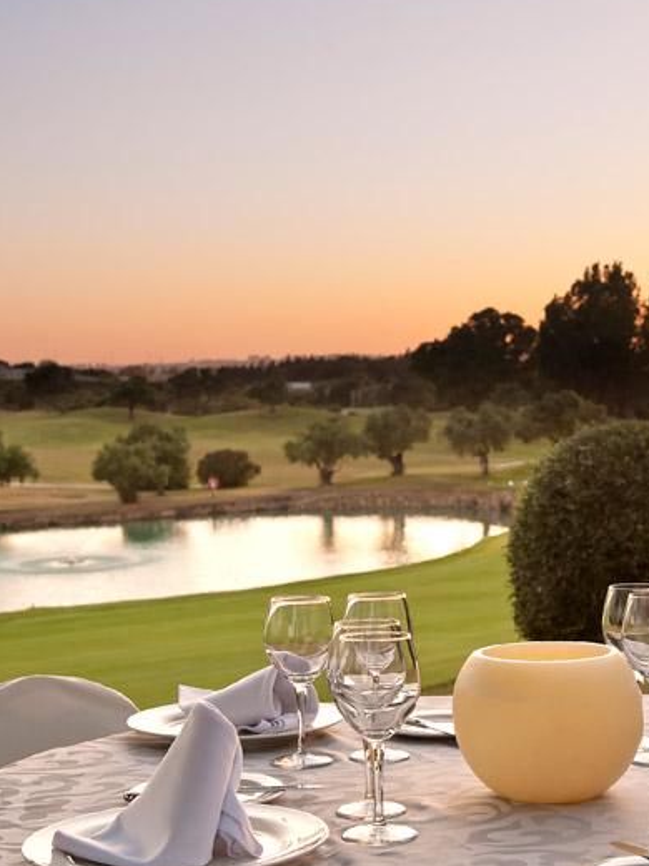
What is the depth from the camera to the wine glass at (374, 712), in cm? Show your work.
Opposite edges: (373, 624), (373, 845)
True size parallel to the image plane ≈ 28.2 cm
Size in pixels = 845 - 624 = 221 px
Focal length ≈ 1250 px
Depth = focal length × true size / size in pixels = 1250 × 28.2 / 221 = 159.5 cm
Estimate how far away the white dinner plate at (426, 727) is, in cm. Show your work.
Opposite edges: (398, 730), (455, 734)
True size parallel to the image plane ≈ 10.6 cm
Size in pixels = √((455 - 398)² + (734 - 730)²) = 57 px
Depth = focal length × true size / size in pixels = 1250 × 10.6 / 57 = 232.5 cm
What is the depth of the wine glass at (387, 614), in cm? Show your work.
Opposite edges: (381, 590), (388, 761)
True size parallel to the image plane ≈ 24.8 cm
Size in pixels = √((388 - 381)² + (761 - 590)²) = 171 px
Depth = focal length × true size / size in pixels = 1250 × 24.8 / 171 = 181.3 cm
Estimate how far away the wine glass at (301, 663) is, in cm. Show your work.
Opposite edges: (298, 596), (298, 771)
True size parallel to the image plane ≈ 28.6 cm
Size in pixels = 771 - 596 = 175 px
Depth = focal length × true size / size in pixels = 1250 × 28.6 / 175 = 204.3 cm
